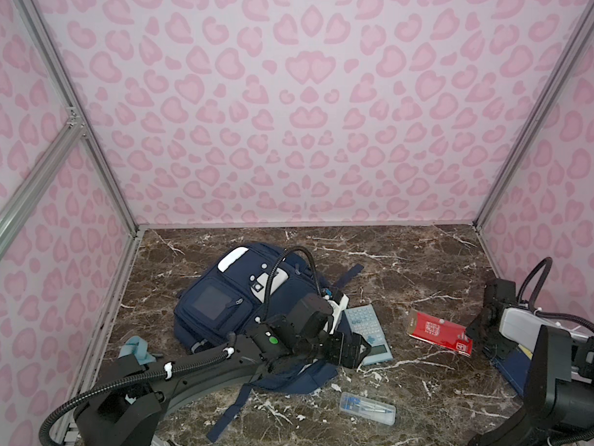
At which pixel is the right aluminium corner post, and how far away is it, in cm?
(511, 165), 106.0 cm
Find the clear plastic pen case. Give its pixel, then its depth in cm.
(370, 409), 84.0 cm
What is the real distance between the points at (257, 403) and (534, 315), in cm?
60.3
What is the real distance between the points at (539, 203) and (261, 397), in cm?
90.1
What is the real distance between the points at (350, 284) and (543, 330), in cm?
59.6
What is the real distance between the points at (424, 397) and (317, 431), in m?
0.268
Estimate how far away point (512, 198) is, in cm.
111.5
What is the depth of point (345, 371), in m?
0.908
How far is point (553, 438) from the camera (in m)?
0.515
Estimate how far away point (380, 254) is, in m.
1.146
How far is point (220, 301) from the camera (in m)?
0.974
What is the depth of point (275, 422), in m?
0.833
